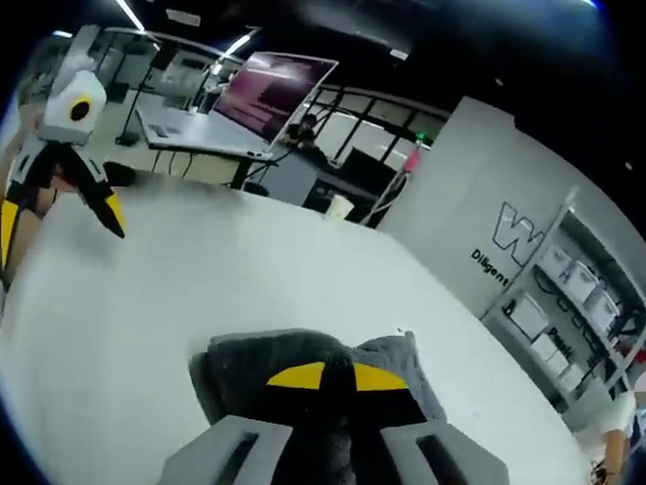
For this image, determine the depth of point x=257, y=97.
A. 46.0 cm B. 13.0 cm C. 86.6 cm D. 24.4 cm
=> A. 46.0 cm
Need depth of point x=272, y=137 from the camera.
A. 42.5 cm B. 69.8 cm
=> A. 42.5 cm
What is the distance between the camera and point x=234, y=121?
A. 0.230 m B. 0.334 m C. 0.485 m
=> C. 0.485 m
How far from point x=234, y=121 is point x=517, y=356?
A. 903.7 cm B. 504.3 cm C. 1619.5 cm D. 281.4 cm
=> D. 281.4 cm
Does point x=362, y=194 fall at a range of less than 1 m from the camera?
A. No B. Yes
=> A. No
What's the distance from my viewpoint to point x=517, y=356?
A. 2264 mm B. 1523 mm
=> B. 1523 mm
